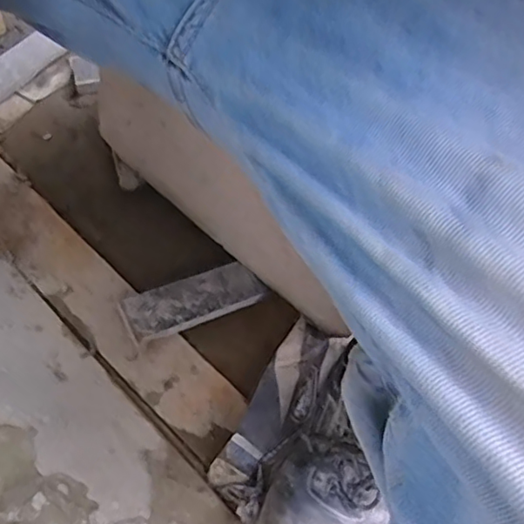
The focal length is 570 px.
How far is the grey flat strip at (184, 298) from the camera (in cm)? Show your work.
Opposite edges: (125, 324), (260, 280)
Physical span ≈ 16.3 cm
Apparent span = √((260 − 125)² + (324 − 280)²) = 142 px
Distance from the camera = focal length × physical span / apparent span = 570 × 16.3 / 142 = 65.4 cm
